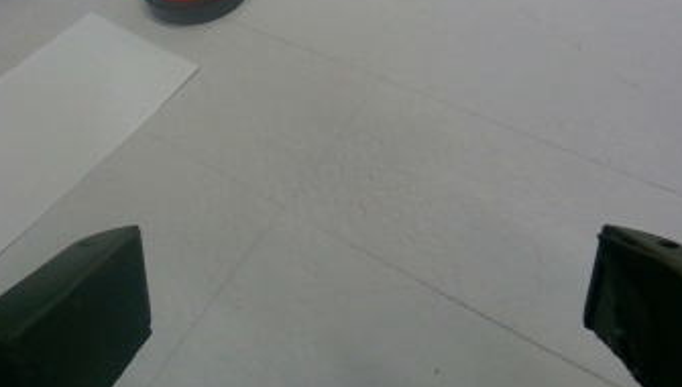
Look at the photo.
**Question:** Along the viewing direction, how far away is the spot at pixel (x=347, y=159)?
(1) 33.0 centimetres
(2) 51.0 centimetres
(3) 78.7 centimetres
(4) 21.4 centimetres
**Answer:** 4

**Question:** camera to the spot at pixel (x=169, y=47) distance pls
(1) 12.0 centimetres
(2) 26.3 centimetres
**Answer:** 2

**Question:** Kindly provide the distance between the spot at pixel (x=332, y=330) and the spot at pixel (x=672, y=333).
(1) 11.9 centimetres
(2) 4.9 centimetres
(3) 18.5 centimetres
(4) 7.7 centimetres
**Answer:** 1

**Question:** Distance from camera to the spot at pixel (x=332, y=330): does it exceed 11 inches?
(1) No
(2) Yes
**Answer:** 1

